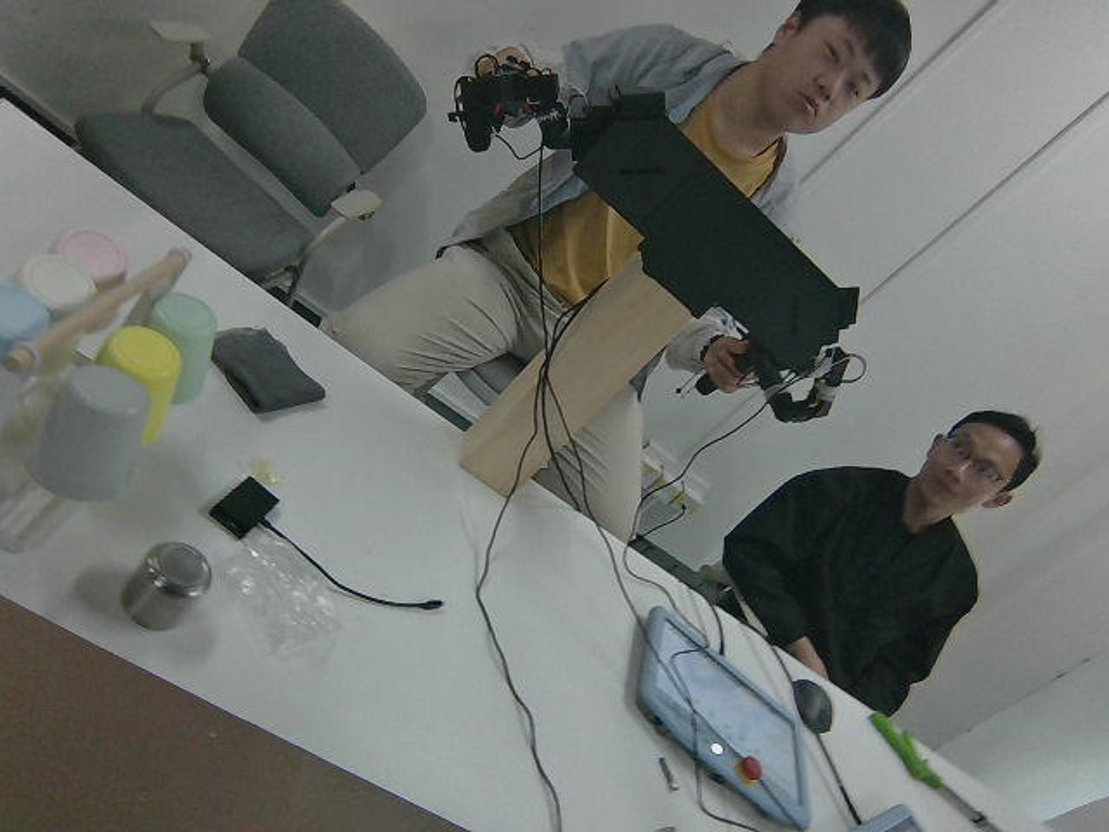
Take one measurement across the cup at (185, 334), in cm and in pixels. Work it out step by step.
True span ≈ 8.7 cm
Edges: (172, 294), (202, 383)
Apparent span = sqrt((202 - 172)^2 + (383 - 294)^2) = 94 px
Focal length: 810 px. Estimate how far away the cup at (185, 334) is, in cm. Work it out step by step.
Depth = focal length * true span / apparent span = 810 * 8.7 / 94 = 75.0 cm
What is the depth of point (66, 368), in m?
0.694
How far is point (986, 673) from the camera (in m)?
2.491
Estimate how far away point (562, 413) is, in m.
1.131
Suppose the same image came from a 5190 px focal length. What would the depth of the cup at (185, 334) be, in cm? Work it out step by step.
Depth = focal length * true span / apparent span = 5190 * 8.7 / 94 = 480.4 cm
